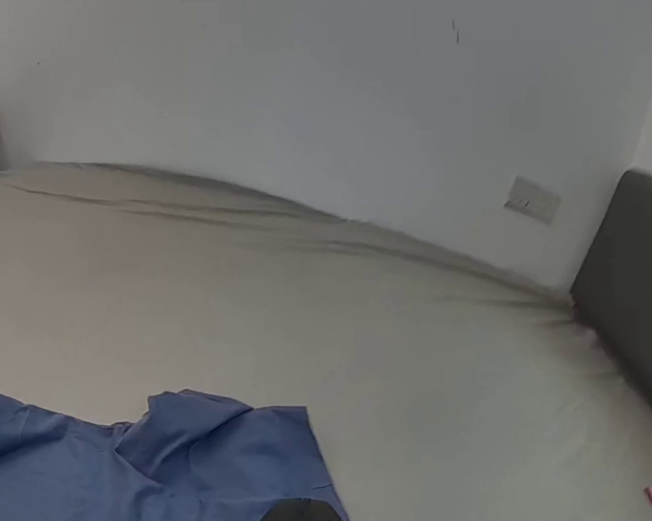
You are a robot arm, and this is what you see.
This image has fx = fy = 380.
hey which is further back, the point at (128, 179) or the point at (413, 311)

The point at (128, 179).

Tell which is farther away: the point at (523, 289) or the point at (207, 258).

The point at (523, 289).

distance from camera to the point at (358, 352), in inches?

21.1 inches.

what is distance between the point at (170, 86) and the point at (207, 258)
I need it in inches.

28.2 inches.

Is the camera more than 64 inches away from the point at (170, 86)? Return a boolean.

False

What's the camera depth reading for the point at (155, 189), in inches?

39.6 inches.

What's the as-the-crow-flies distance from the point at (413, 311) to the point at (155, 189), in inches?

30.6 inches.

